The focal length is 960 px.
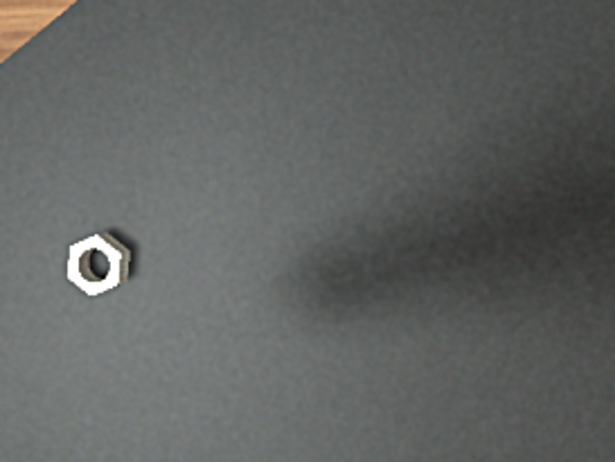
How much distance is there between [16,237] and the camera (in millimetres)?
293

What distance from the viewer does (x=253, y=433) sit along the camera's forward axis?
286 millimetres

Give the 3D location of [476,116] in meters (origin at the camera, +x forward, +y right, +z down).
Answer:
(0.268, 0.045, -0.031)

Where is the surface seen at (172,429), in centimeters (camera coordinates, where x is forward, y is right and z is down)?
(29.0, -4.1, 6.1)

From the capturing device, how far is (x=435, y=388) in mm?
276

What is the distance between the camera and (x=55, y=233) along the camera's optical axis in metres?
0.291

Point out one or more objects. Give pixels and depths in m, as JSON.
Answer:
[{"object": "nut", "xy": [84, 271], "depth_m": 0.286}]

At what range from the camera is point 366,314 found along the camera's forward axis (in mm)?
277

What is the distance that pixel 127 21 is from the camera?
282 mm

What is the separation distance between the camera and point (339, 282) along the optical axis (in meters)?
0.278

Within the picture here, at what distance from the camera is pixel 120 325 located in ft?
0.952
